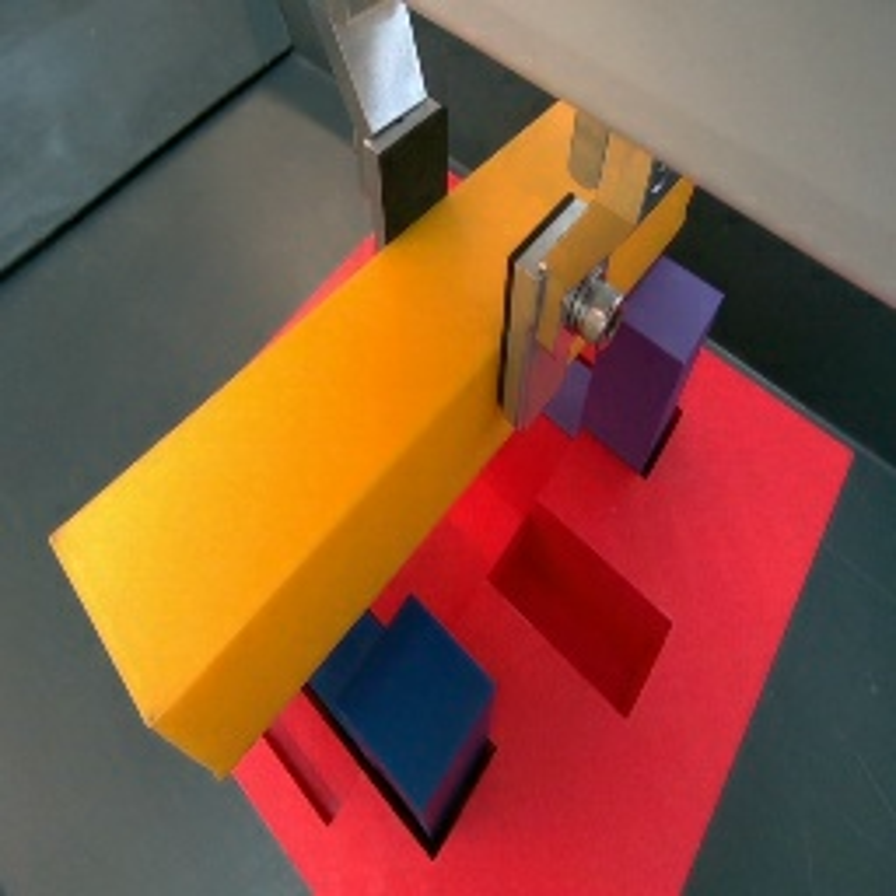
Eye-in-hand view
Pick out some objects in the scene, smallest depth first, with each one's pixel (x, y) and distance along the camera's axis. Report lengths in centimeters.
- blue block: [414, 708], 14.0 cm
- purple block: [635, 383], 20.1 cm
- red board with slots: [628, 628], 22.7 cm
- purple block: [565, 411], 25.2 cm

